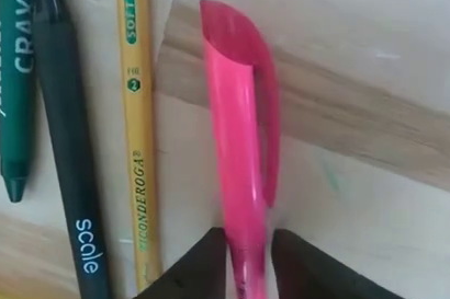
When the green crayon at pixel (x=15, y=80) is pulled away from the yellow pencil at pixel (x=137, y=135), which side of the green crayon at pixel (x=15, y=80) goes first, left or right?
[1] left [2] right
Answer: [1]
To drag the green crayon at pixel (x=15, y=80) away from the pink marker at pixel (x=238, y=124), should I pull it rightward in the picture?
[1] no [2] yes
Answer: [1]
In top-left-origin pixel coordinates, is the y of the yellow pencil at pixel (x=137, y=135) minus the y of the green crayon at pixel (x=15, y=80) positive or negative?
[1] negative [2] positive
Answer: [2]
Which way does the pink marker at pixel (x=238, y=124) slide in the picture if it's pulled toward the yellow pencil at pixel (x=137, y=135), right or left?
[1] left [2] right
Answer: [1]
